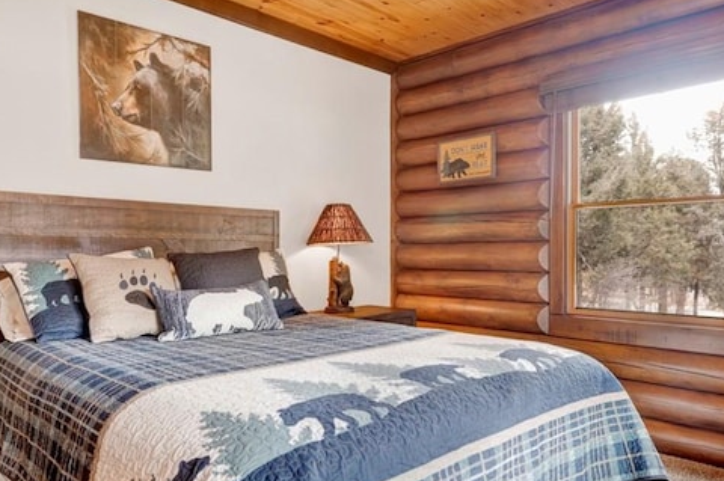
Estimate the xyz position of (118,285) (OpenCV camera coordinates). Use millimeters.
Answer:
(-1066, 200, 2407)

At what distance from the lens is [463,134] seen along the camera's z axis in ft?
13.1

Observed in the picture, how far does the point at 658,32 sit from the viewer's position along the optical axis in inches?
122

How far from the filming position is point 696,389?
2.92m

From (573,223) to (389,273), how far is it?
159 cm

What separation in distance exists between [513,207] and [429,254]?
814 millimetres

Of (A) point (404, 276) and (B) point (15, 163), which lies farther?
(A) point (404, 276)

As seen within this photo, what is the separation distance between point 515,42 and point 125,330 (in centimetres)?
297

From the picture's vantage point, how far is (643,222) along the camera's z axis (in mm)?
3203

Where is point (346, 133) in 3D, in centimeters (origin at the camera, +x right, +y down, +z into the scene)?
(-12, -81, 421)

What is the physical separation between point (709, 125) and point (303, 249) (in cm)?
256

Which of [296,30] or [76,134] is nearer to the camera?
[76,134]

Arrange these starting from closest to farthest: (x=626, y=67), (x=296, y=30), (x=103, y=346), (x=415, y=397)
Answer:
(x=415, y=397) → (x=103, y=346) → (x=626, y=67) → (x=296, y=30)

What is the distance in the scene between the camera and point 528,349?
6.43 ft

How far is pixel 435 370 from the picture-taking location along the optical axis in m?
1.65

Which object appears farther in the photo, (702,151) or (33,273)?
(702,151)

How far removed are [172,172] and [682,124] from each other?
2893 mm

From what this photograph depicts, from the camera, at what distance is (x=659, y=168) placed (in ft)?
10.4

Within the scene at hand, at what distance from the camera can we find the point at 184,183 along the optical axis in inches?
128

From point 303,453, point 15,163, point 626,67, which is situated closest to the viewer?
point 303,453

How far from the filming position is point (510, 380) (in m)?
1.64

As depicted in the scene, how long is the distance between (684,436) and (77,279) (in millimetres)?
3208

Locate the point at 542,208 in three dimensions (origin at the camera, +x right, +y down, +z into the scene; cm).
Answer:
(117, -20, 357)
